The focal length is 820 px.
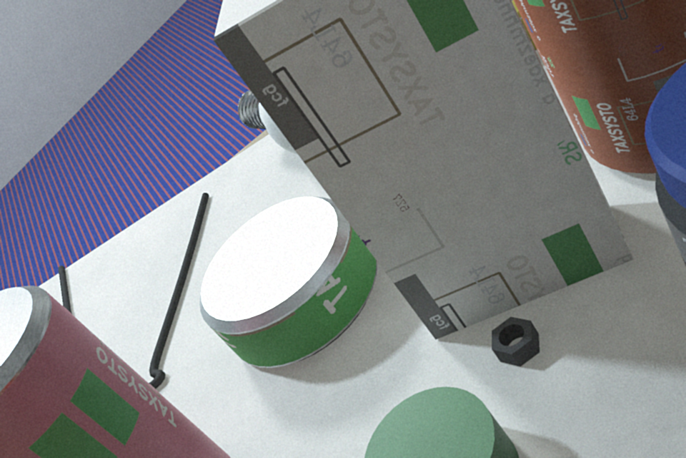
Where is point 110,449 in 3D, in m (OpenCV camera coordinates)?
(-0.081, 0.076, 0.285)

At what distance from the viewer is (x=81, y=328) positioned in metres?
0.293

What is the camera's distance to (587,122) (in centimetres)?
33.9

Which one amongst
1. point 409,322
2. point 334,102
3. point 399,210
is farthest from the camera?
point 409,322

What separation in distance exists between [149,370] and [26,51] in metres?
3.121

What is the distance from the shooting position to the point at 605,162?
35.2 cm

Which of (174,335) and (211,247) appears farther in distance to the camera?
(211,247)

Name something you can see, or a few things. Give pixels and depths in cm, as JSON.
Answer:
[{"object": "nut", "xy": [511, 333], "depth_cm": 32.0}]

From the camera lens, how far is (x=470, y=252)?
1.030 ft

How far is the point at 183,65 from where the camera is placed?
309.5cm

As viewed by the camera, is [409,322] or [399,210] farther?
[409,322]

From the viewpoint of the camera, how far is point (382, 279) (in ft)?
1.282

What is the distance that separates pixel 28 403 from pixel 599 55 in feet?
0.765

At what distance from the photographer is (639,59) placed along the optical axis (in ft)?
0.983

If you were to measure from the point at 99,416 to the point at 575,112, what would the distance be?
221 mm

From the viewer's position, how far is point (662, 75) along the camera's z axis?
303 millimetres

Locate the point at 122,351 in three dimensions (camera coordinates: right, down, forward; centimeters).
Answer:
(-12.6, 6.9, 46.9)

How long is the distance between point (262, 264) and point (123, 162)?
96.24 inches
